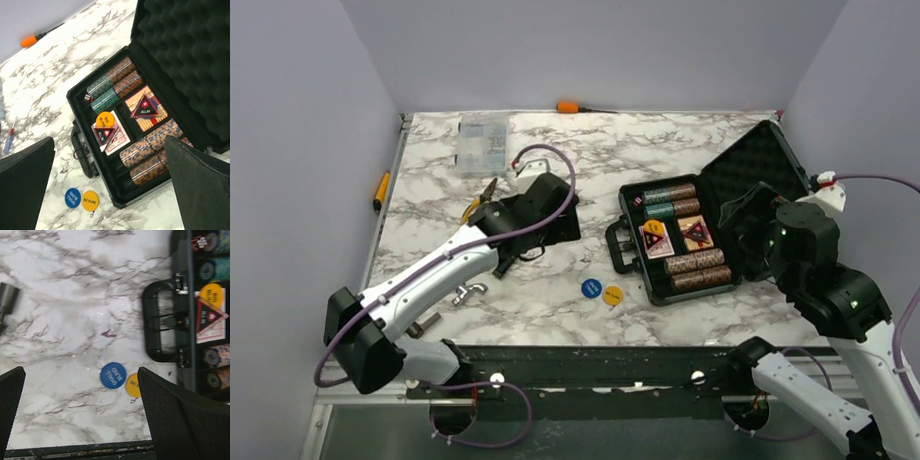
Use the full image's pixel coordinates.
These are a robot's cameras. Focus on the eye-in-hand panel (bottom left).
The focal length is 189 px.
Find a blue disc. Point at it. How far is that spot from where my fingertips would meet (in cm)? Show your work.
Where the fingertips would meet: pixel (80, 371), depth ≈ 14.9 cm
Blue disc: pixel (113, 375), depth ≈ 33.4 cm
Ahead = object depth - fingertip depth = 33.4 - 14.9 = 18.5 cm
Right of the fingertips ≈ 4.9 cm
Down from the fingertips ≈ 3.1 cm
Straight-line distance = √(ahead² + right² + down²) = √(18.5² + 4.9² + 3.1²) = 19.4 cm
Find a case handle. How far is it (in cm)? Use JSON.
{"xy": [152, 321], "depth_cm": 31.4}
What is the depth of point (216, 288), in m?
0.317
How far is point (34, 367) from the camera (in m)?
0.308
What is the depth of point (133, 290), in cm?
32.1
